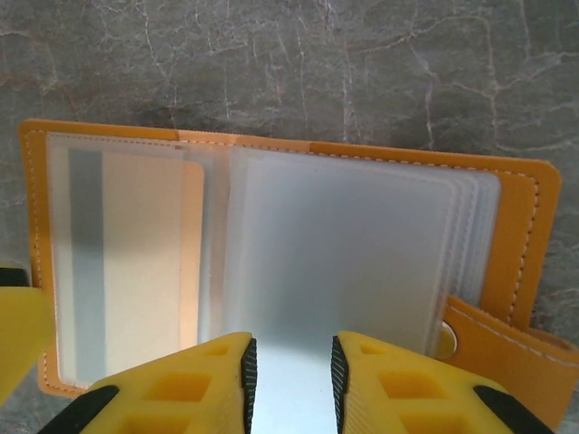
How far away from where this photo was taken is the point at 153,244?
0.377ft

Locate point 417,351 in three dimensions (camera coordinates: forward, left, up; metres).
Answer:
(0.086, -0.031, -0.034)

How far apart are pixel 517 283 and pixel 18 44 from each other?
0.188 m

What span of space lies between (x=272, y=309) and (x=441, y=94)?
0.236 feet

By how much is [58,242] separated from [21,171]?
0.048 m

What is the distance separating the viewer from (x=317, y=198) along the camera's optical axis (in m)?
0.090

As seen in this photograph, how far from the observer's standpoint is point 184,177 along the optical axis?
0.107 m

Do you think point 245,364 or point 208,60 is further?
point 208,60

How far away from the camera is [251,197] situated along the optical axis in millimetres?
97

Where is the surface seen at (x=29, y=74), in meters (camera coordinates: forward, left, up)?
(0.138, 0.104, 0.055)

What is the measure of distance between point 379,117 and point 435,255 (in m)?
0.038

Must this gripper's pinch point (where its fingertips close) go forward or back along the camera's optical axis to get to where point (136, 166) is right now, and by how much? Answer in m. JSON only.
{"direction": "forward", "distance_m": 0.020}

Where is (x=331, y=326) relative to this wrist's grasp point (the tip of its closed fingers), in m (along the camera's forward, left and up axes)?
(0.001, -0.010, 0.005)

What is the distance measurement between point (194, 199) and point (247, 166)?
0.021 m

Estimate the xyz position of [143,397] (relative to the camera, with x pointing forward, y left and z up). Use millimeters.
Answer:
(61, 26, -32)

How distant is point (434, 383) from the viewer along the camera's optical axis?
2.63 inches

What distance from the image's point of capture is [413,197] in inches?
3.20

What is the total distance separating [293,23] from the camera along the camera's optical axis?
9.7 cm

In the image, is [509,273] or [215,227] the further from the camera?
[215,227]

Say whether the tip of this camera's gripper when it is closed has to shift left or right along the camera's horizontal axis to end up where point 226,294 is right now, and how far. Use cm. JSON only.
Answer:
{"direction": "left", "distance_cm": 2.0}

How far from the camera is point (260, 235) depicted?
9.8 cm

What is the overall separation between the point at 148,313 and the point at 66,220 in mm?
45

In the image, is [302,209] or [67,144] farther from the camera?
[67,144]

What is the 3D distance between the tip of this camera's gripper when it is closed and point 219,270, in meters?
0.032

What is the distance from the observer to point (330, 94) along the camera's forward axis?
9.7 centimetres
